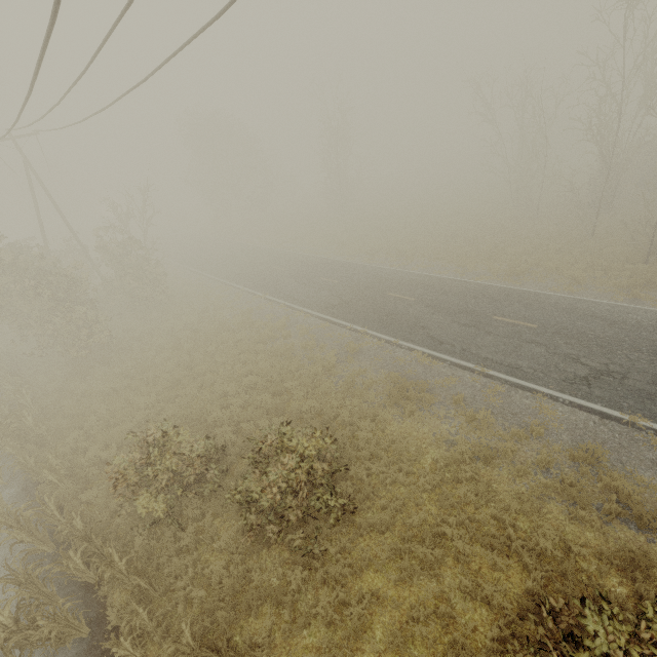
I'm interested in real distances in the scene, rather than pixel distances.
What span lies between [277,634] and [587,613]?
5.72 metres

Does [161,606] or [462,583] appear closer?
[462,583]

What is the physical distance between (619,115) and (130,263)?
103 feet

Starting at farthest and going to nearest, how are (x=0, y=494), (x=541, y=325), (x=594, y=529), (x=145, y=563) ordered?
(x=541, y=325)
(x=0, y=494)
(x=145, y=563)
(x=594, y=529)

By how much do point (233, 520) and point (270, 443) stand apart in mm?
3095

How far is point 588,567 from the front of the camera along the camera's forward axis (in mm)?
6664

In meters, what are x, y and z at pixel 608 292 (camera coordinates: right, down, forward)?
(13.29, -1.73, 15.61)

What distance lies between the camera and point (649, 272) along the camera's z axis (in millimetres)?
15320

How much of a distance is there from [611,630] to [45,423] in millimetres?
17155

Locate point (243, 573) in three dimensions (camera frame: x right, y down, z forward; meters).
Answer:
(-2.03, 5.86, 7.86)

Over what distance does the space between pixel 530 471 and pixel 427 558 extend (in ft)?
11.3

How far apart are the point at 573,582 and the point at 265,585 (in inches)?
252

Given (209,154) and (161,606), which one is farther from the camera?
(209,154)

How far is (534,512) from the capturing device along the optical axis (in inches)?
301

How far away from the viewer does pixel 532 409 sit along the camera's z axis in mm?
10414

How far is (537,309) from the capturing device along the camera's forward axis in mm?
14836

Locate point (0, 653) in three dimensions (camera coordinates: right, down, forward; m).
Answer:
(-7.43, 7.36, 7.45)

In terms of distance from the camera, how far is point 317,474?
7578 millimetres

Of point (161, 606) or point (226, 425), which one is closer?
point (161, 606)

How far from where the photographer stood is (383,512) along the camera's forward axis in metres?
7.96

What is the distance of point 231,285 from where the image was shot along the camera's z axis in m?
25.1

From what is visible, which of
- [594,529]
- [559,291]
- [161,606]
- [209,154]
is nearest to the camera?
[594,529]

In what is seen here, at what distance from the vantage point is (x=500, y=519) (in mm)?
7848
